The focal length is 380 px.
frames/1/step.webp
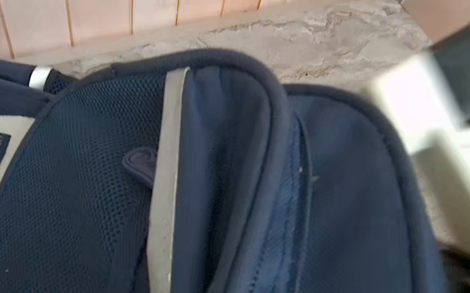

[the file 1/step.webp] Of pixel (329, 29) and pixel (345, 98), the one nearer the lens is pixel (345, 98).
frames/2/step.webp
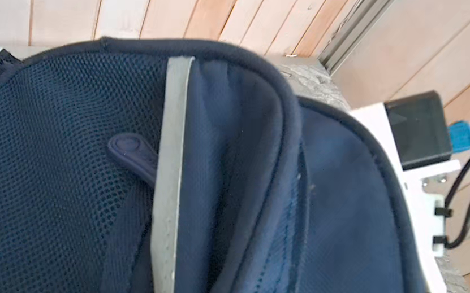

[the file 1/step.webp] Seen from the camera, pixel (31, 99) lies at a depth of 280 mm.
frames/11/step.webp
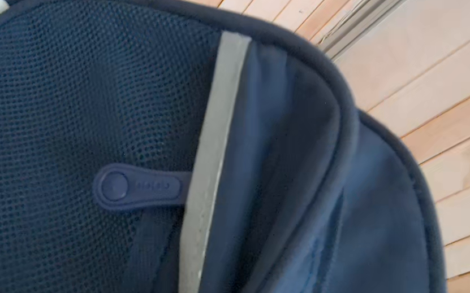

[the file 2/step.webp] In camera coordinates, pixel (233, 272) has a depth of 92 mm.
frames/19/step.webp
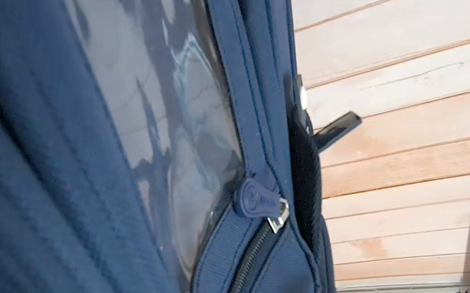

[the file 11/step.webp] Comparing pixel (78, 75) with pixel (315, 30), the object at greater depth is pixel (315, 30).
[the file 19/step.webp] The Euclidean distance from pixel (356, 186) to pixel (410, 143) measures 102 mm.
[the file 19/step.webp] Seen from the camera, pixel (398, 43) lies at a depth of 516 mm.
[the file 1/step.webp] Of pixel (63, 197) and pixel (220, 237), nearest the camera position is pixel (220, 237).
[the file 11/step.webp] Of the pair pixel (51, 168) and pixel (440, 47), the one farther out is pixel (440, 47).
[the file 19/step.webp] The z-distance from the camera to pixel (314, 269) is 169 mm.
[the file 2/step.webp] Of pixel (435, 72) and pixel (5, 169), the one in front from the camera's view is pixel (5, 169).
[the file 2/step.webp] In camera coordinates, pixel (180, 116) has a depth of 130 mm.
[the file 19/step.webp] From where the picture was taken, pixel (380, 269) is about 772 mm away.
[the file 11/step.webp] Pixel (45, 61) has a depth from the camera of 147 mm.
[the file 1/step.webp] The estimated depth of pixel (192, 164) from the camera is 122 mm.
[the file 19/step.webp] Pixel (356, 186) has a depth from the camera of 653 mm.
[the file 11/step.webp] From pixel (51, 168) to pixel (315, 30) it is 696 mm.
